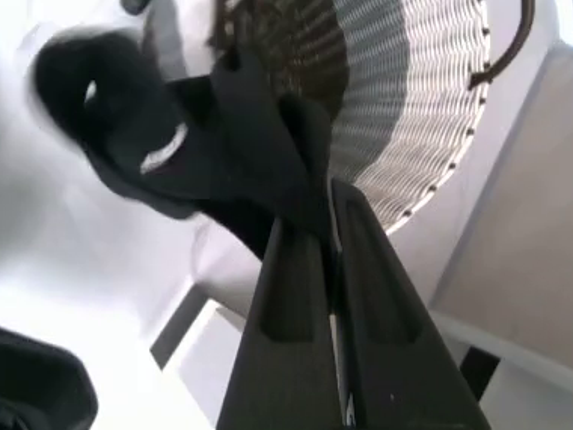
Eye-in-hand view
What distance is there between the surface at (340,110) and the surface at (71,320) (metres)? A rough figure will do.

0.58 metres or so.

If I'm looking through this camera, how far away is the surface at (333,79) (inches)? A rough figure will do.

Close to 33 inches.

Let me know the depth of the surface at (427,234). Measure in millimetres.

It's 1207 millimetres away.

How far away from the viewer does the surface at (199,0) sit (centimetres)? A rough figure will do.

Around 47 centimetres.

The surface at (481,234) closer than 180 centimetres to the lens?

yes

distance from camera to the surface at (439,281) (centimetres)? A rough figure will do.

124 centimetres.

